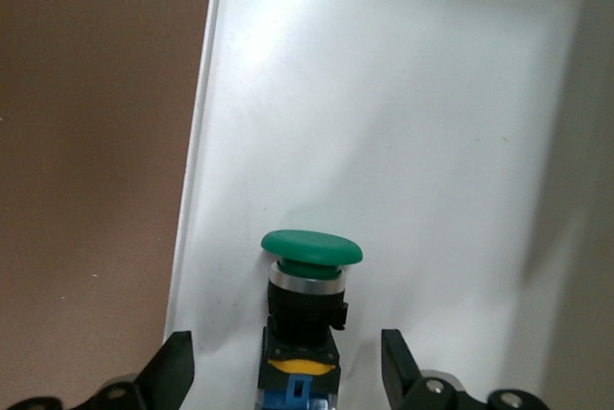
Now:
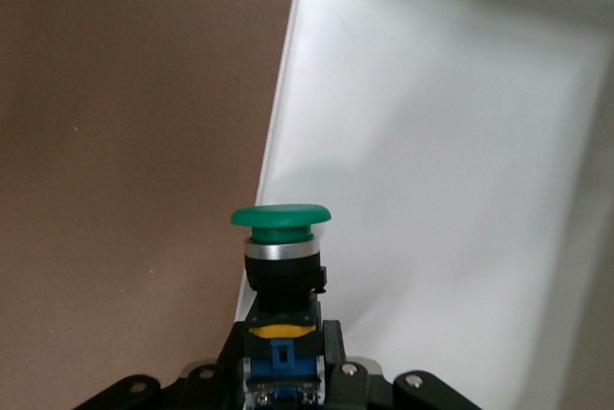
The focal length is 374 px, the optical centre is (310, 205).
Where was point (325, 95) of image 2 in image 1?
[259, 65]
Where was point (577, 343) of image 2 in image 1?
[554, 337]
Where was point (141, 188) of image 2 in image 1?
[79, 184]
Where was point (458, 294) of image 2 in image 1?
[421, 288]
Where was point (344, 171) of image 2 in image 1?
[285, 152]
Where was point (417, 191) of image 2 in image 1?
[370, 173]
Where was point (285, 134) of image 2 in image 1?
[215, 111]
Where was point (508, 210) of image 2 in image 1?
[473, 192]
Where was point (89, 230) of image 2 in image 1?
[22, 232]
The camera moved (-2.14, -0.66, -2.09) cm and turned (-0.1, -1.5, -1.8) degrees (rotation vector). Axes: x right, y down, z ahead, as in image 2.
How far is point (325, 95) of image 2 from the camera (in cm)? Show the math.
Match in image 1: (259, 65)
Lens distortion: small
Without the rotation = (259, 65) rotated by (0.1, 1.5, 1.8) degrees = (273, 63)
Shift in x = 273 - 325 = -52 px
Pixels from centre = 273 - 310 = -37 px
Depth = (focal length * move right - pixels from centre * move ahead) / shift = (374 * (-2.14) - (-37) * (-2.09)) / (-52) = (-800.36 - 77.33) / (-52) = -877.69 / (-52) = 16.9 cm
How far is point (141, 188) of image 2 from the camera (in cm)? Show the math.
Match in image 1: (79, 184)
Lens distortion: small
Without the rotation = (79, 184) rotated by (0.1, 1.5, 1.8) degrees = (93, 177)
Shift in x = 93 - 141 = -48 px
Pixels from centre = 93 - 310 = -217 px
Depth = (focal length * move right - pixels from centre * move ahead) / shift = (374 * (-2.14) - (-217) * (-2.09)) / (-48) = (-800.36 - 453.53) / (-48) = -1253.89 / (-48) = 26.1 cm
